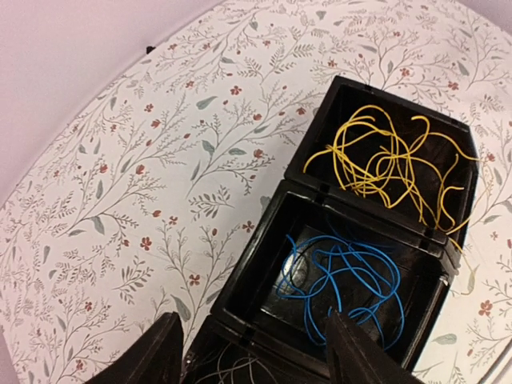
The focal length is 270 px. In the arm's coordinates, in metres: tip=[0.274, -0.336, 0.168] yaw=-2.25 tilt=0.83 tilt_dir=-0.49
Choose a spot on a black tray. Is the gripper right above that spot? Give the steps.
Black tray: pixel (347, 95)
Spot straight below the gripper: (290, 303)
Offset right in the image ≈ 0.071 m
Offset up in the image ≈ 0.186 m
Image right, in the arm's axes = (cos(yaw), sin(yaw)) = (cos(-2.25), sin(-2.25)) = (-0.628, -0.778)
Image up, in the arm's axes = (-sin(yaw), cos(yaw)) = (0.778, -0.628)
Move = offset right · image right + offset up · image up = 0.071 · (-0.628, -0.778) + 0.186 · (0.778, -0.628) = (0.100, -0.172) m
Target = tip + move = (0.274, -0.336) + (0.100, -0.172) = (0.374, -0.508) m
Length of the move = √(0.100² + (-0.172)²) = 0.199 m
Lined up (within 0.02 m)? 0.199 ≥ 0.02, so no
